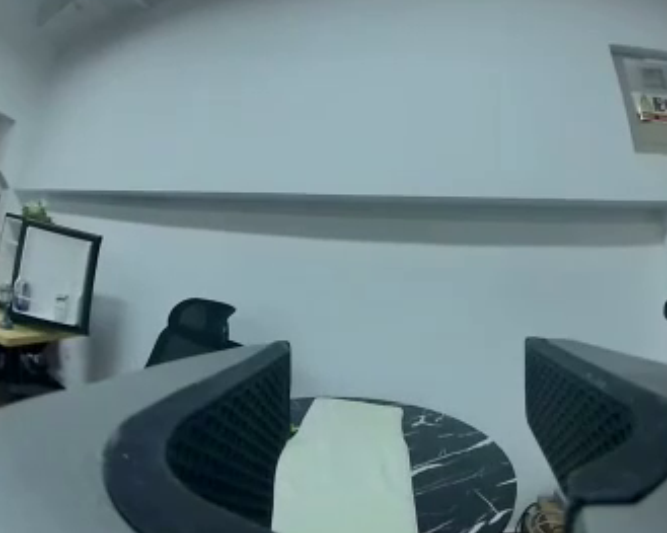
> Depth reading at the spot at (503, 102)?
About 93.0 centimetres.
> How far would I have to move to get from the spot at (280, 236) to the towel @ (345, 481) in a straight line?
Close to 102.7 centimetres.
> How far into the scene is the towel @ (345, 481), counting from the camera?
Somewhere near 63.8 centimetres.
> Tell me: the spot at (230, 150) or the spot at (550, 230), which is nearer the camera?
The spot at (550, 230), it seems.
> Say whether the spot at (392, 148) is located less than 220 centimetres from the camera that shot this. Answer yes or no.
Yes.
